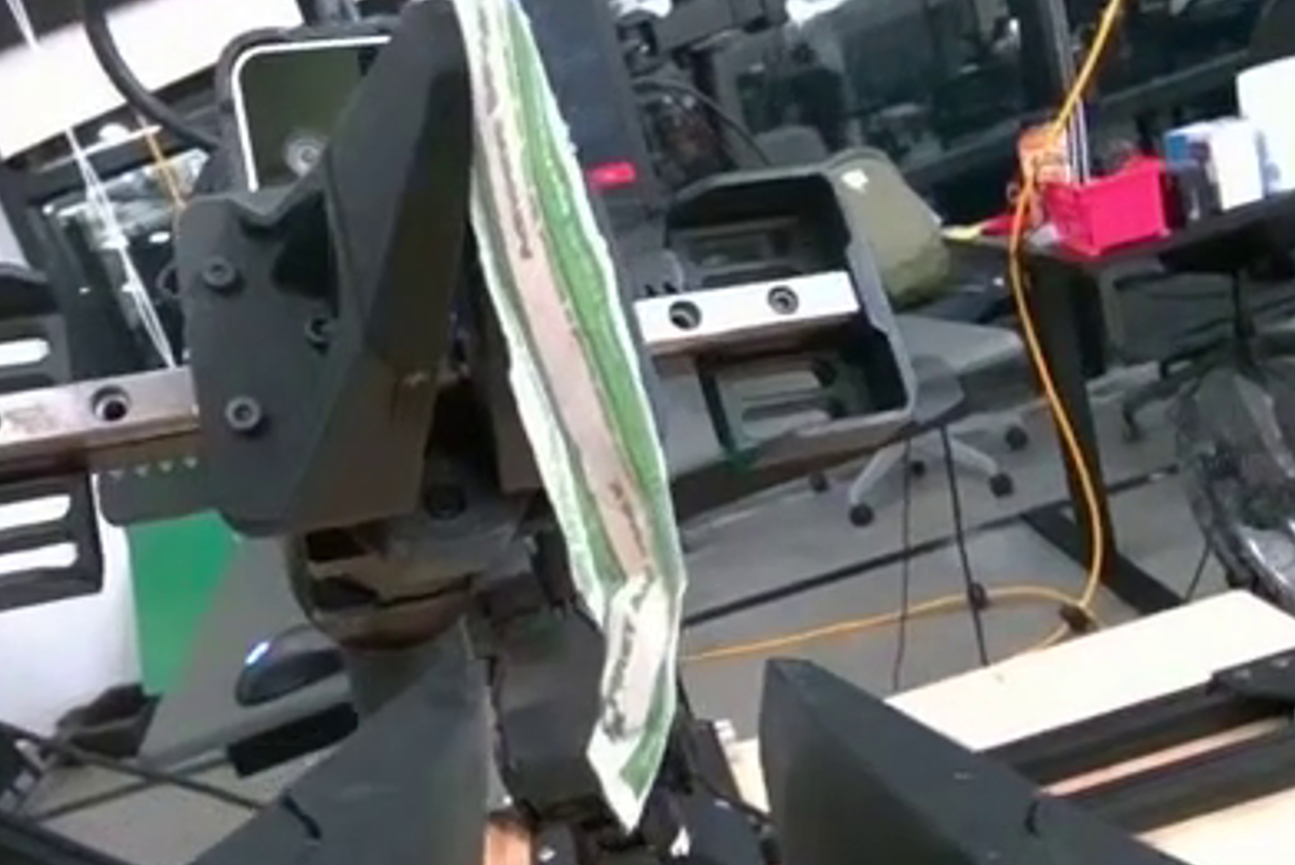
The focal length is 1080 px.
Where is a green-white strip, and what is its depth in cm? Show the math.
Pixel: (568, 415)
Opposite edges: (510, 381), (636, 354)
Size in pixels = sqrt((636 - 510)^2 + (381 - 354)^2) = 129 px
Physical size: about 1.4 cm
Distance = focal length * physical size / size in pixels = 1080 * 1.4 / 129 = 11.7 cm
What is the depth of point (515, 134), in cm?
10.8
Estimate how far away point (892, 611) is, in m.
2.558
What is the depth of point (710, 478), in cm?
20.9
